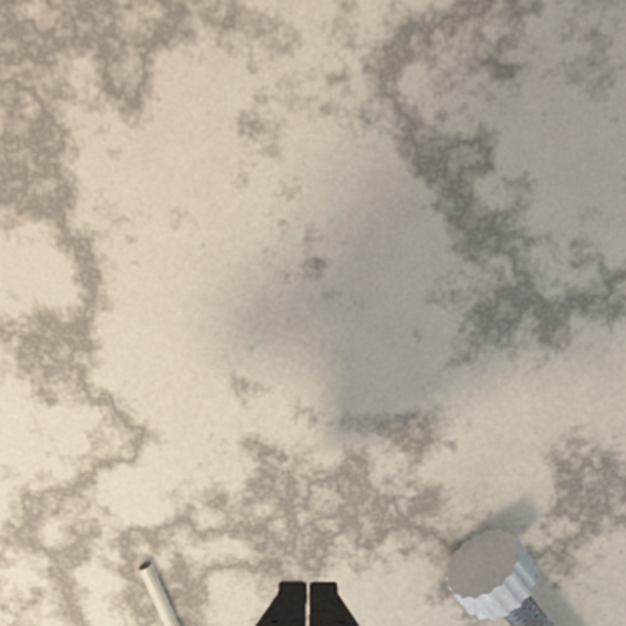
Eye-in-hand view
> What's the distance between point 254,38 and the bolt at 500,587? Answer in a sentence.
A straight line from point 254,38 to the bolt at 500,587 would be 183 mm long.
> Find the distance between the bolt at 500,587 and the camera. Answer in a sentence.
Along the camera's viewing axis, the bolt at 500,587 is 179 mm out.
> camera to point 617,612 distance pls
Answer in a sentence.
Seen from the camera, point 617,612 lies at a depth of 214 mm.
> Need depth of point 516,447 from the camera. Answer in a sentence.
From the lens, point 516,447 is about 199 mm away.
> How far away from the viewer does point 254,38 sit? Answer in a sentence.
The z-distance from the camera to point 254,38 is 172 mm.
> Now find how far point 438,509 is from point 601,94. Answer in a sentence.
From point 601,94 to point 438,509 it is 144 mm.
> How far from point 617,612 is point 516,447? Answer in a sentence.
Taking depth into account, point 516,447 and point 617,612 are 81 mm apart.
